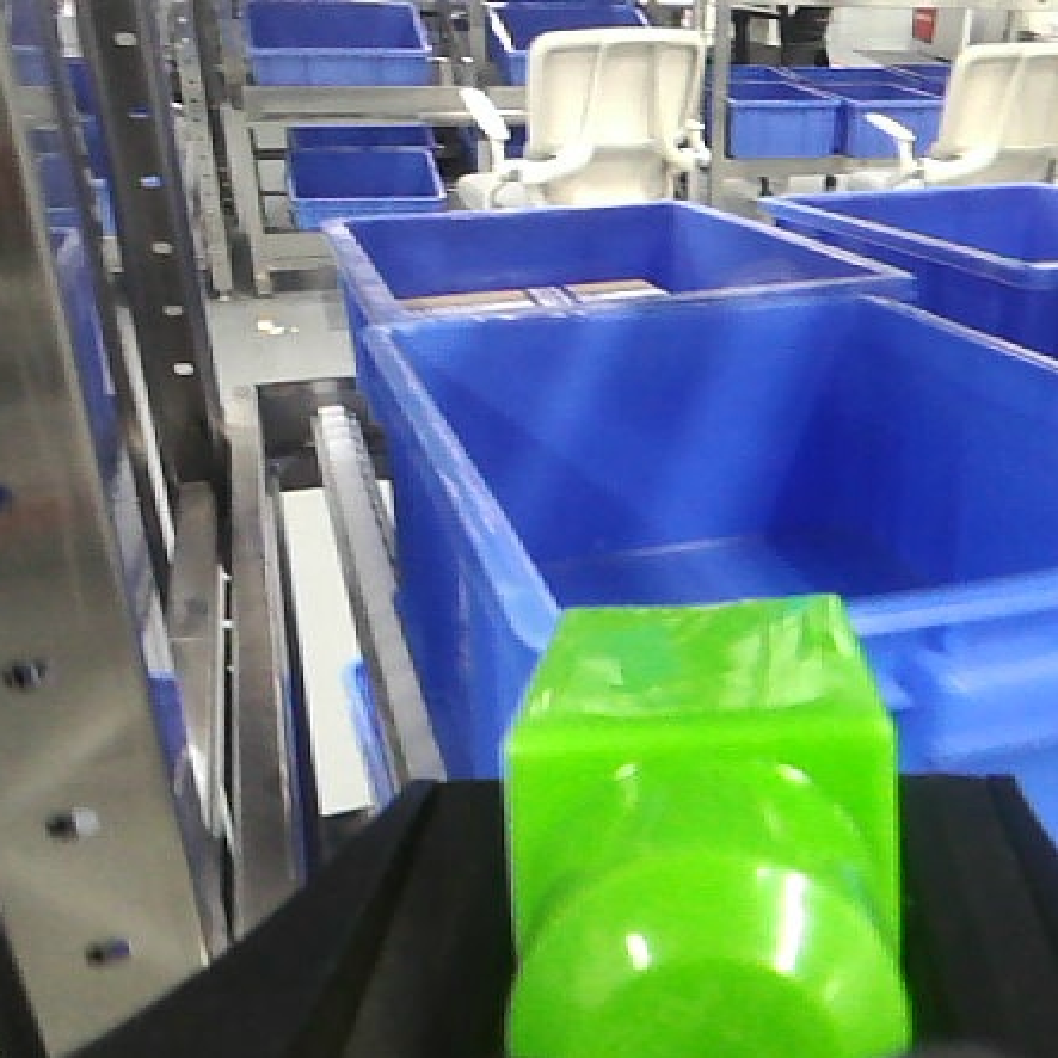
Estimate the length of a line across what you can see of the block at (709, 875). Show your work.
True size ≈ 3.2 cm
Opposite edges: (510, 886), (899, 865)
Size in pixels = sqrt((899 - 510)^2 + (886 - 865)^2) = 390 px
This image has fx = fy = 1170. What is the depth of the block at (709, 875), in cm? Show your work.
Distance = focal length * true size / size in pixels = 1170 * 3.2 / 390 = 9.6 cm
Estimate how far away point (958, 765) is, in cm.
34.9
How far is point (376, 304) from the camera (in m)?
0.718
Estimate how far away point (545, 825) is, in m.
0.095
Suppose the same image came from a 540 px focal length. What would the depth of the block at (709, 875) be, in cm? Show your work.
Distance = focal length * true size / size in pixels = 540 * 3.2 / 390 = 4.4 cm
